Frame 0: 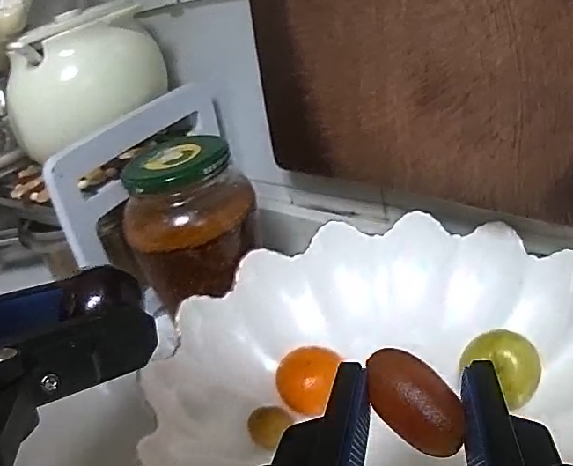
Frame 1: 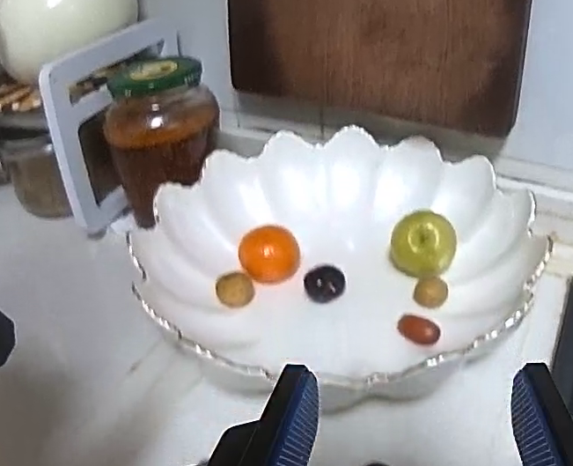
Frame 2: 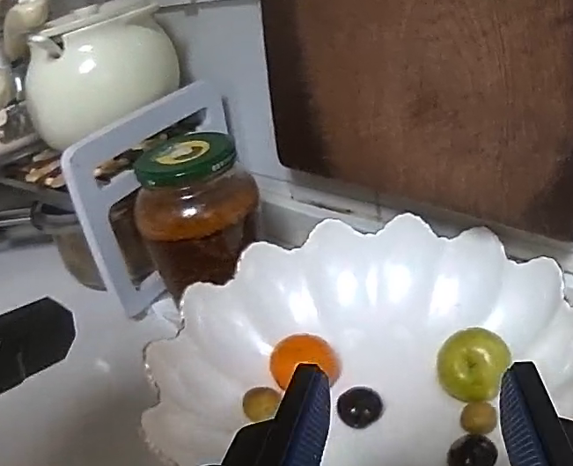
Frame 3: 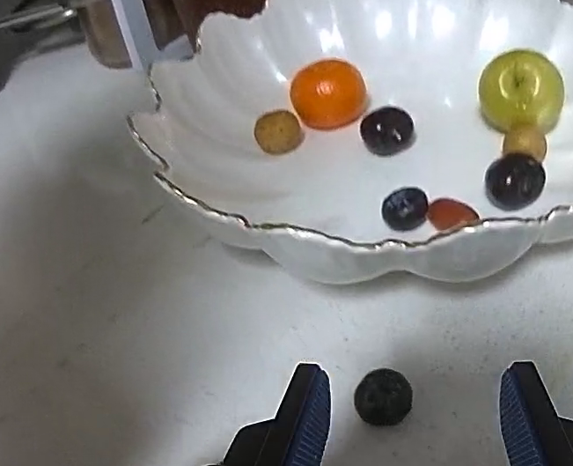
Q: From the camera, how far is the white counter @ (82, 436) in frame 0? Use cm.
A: Around 36.4 cm
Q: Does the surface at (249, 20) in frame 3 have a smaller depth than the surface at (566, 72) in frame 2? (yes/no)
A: No
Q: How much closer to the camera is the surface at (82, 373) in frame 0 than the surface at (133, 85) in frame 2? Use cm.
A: 33.4 cm
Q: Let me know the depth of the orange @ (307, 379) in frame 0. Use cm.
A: Around 31.6 cm
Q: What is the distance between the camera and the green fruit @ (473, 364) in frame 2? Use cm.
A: Around 30.7 cm
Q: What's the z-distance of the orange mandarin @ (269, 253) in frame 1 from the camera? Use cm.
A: Around 39.2 cm
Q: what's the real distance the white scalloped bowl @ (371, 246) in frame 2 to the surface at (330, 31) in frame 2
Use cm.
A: Around 16.8 cm
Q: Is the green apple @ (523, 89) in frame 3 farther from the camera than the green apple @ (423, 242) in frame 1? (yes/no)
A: No
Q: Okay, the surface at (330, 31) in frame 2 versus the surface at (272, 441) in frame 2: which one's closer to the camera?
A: The surface at (272, 441) in frame 2
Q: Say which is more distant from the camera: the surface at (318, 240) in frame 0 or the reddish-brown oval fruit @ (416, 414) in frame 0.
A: The surface at (318, 240) in frame 0
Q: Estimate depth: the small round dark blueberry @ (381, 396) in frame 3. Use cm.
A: Around 18.7 cm
